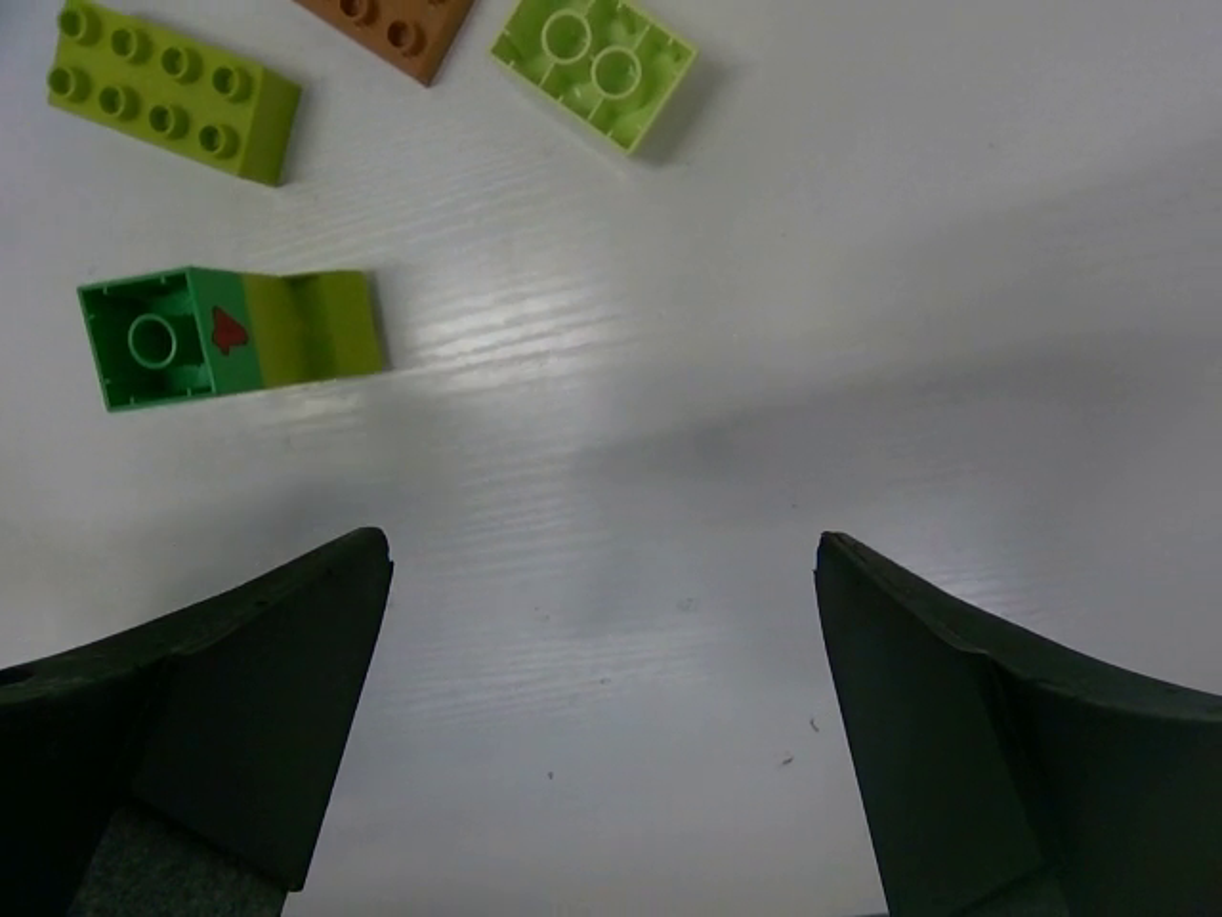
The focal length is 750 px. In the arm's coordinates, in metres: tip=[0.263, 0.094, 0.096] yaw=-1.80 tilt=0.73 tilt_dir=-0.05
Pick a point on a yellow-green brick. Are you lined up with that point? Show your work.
Yellow-green brick: pixel (205, 104)
Where the gripper would land, going straight down: (656, 473)
Gap right in the picture ≈ -0.127 m
Gap up in the picture ≈ 0.108 m
Picture right, in the arm's axes = (cos(yaw), sin(yaw)) = (cos(-1.80), sin(-1.80)) = (-0.227, -0.974)
Picture up, in the arm's axes = (-sin(yaw), cos(yaw)) = (0.974, -0.227)
Move = gap right · picture right + gap up · picture up = -0.127 · (-0.227, -0.974) + 0.108 · (0.974, -0.227) = (0.134, 0.099) m
Goal = tip + move = (0.263, 0.094) + (0.134, 0.099) = (0.397, 0.193) m
Distance to move = √(0.134² + 0.099²) = 0.167 m
Lined up (within 0.02 m)? 0.167 ≥ 0.02, so no
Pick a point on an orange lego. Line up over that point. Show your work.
Orange lego: pixel (409, 33)
Where the gripper would land, going straight down: (656, 473)
Gap right in the picture ≈ -0.069 m
Gap up in the picture ≈ 0.127 m
Picture right, in the arm's axes = (cos(yaw), sin(yaw)) = (cos(-1.80), sin(-1.80)) = (-0.227, -0.974)
Picture up, in the arm's axes = (-sin(yaw), cos(yaw)) = (0.974, -0.227)
Move = gap right · picture right + gap up · picture up = -0.069 · (-0.227, -0.974) + 0.127 · (0.974, -0.227) = (0.139, 0.038) m
Goal = tip + move = (0.263, 0.094) + (0.139, 0.038) = (0.402, 0.132) m
Distance to move = √(0.139² + 0.038²) = 0.144 m
Lined up before moving (within 0.02 m)? 0.144 ≥ 0.02, so no
